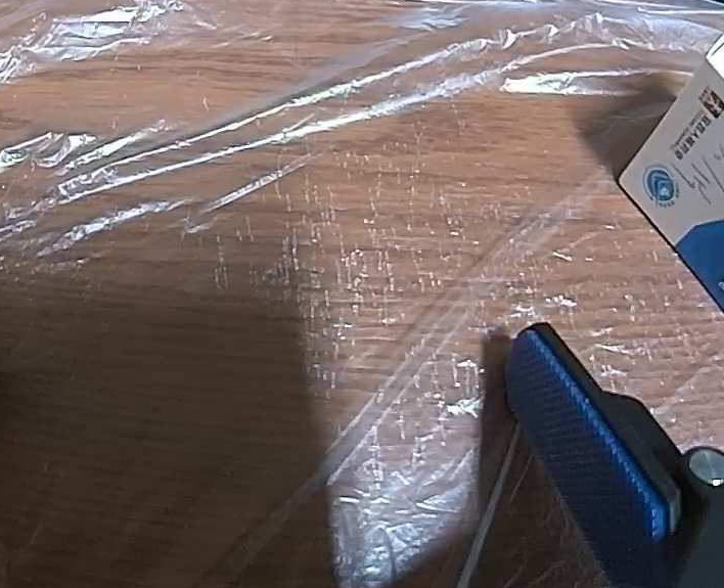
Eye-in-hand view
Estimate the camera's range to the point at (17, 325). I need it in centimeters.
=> 10.8
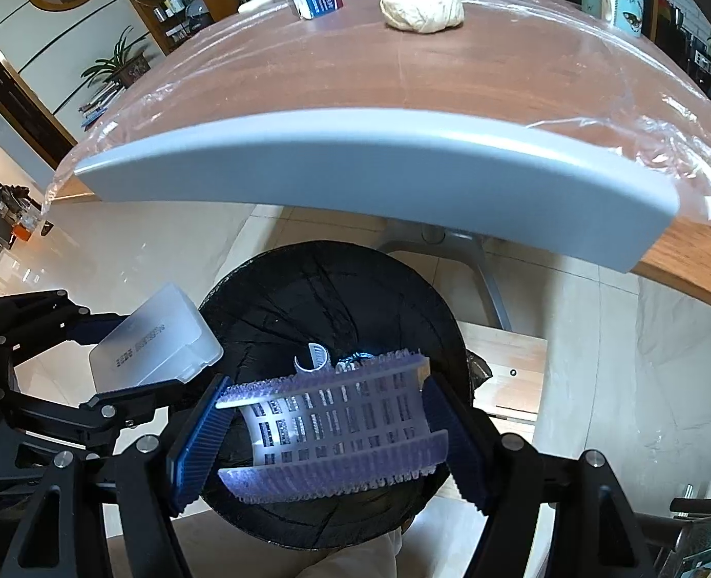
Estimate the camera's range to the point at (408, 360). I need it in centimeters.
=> 9.5
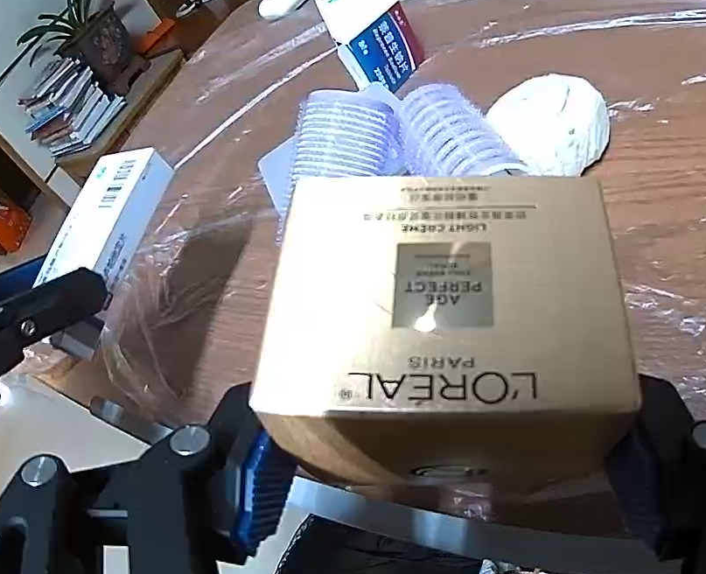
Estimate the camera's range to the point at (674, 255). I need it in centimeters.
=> 16.7
